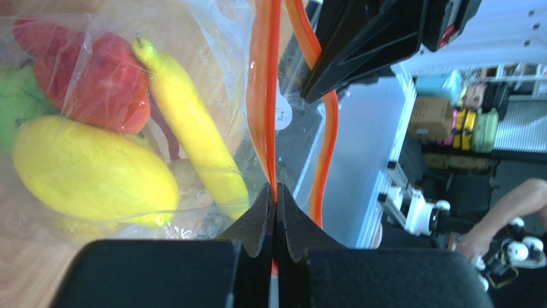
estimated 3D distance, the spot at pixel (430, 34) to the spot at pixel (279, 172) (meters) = 0.339
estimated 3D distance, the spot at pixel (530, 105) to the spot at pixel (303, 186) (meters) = 4.294
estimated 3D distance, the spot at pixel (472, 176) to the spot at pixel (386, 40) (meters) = 3.225
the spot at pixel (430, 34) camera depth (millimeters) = 159
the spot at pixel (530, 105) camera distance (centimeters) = 341.6
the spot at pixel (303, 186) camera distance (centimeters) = 52.9
